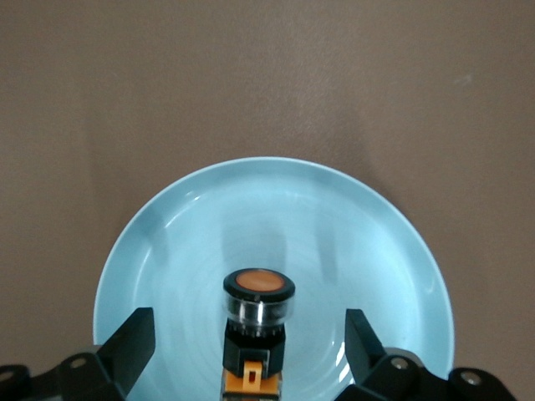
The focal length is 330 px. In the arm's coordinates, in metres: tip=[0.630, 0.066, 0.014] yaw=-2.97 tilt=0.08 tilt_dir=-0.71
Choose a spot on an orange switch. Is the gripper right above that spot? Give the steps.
Orange switch: at (257, 310)
Where the gripper would land: (249, 326)
Gap right in the picture ≈ 0.007 m
Gap up in the picture ≈ 0.015 m
Picture right, in the arm's axes = (cos(yaw), sin(yaw)) = (cos(-2.97), sin(-2.97)) = (-0.985, -0.171)
Picture up, in the arm's axes = (-sin(yaw), cos(yaw)) = (0.171, -0.985)
Move = gap right · picture right + gap up · picture up = 0.007 · (-0.985, -0.171) + 0.015 · (0.171, -0.985) = (-0.004, -0.016) m
Goal = tip + move = (0.630, 0.066) + (-0.004, -0.016) = (0.626, 0.050) m
Length of the move = √((-0.004)² + (-0.016)²) = 0.016 m
Lined up (within 0.02 m)? 0.016 < 0.02, so yes
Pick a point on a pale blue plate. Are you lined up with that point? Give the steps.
Pale blue plate: at (210, 217)
Where the gripper would land: (249, 326)
Gap right in the picture ≈ -0.022 m
Gap up in the picture ≈ 0.055 m
Picture right, in the arm's axes = (cos(yaw), sin(yaw)) = (cos(-2.97), sin(-2.97)) = (-0.985, -0.171)
Picture up, in the arm's axes = (-sin(yaw), cos(yaw)) = (0.171, -0.985)
Move = gap right · picture right + gap up · picture up = -0.022 · (-0.985, -0.171) + 0.055 · (0.171, -0.985) = (0.031, -0.050) m
Goal = tip + move = (0.630, 0.066) + (0.031, -0.050) = (0.661, 0.016) m
Length of the move = √(0.031² + (-0.050)²) = 0.059 m
Lined up (within 0.02 m)? 0.059 ≥ 0.02, so no
